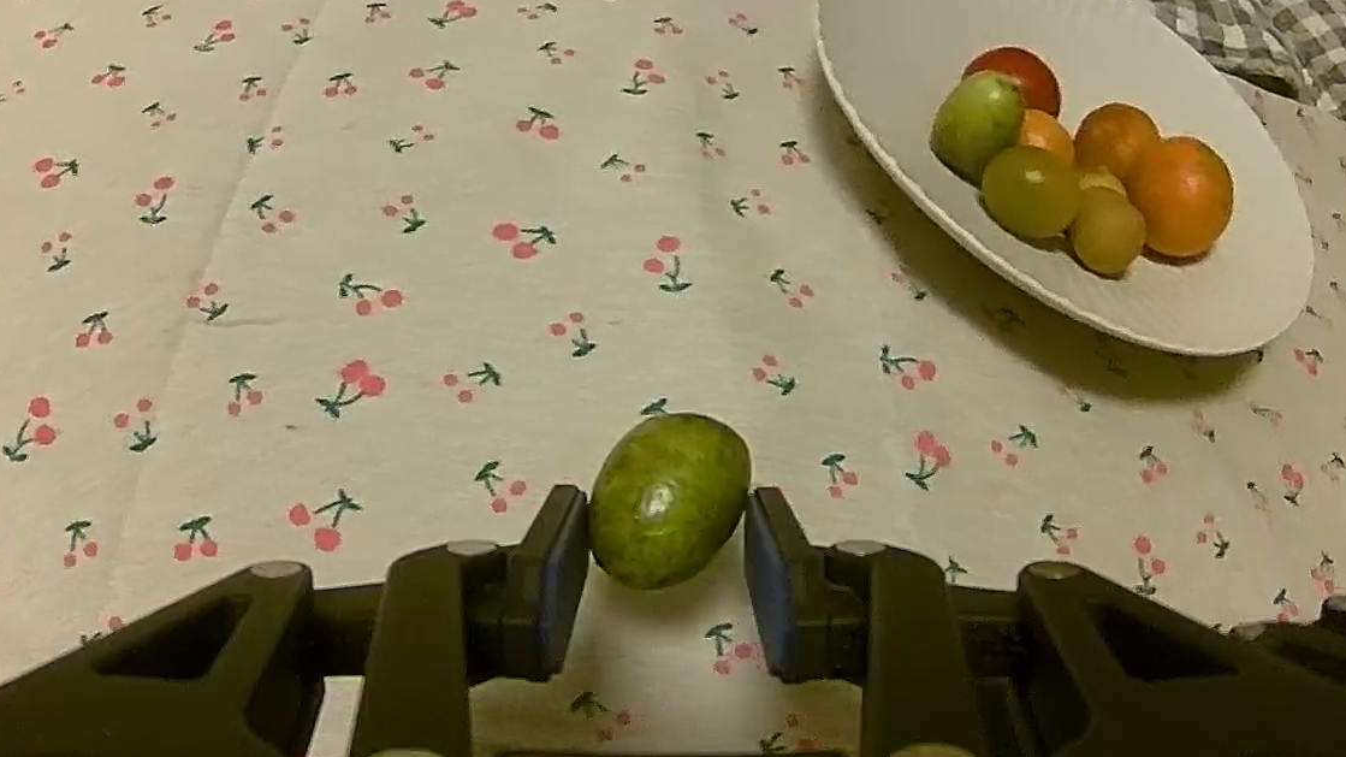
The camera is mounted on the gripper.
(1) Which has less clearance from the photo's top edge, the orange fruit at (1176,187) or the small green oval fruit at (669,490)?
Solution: the orange fruit
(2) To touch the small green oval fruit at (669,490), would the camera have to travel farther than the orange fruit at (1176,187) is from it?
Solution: no
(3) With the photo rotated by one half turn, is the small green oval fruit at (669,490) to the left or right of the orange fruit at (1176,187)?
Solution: right
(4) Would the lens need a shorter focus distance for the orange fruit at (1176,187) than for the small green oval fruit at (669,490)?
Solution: no
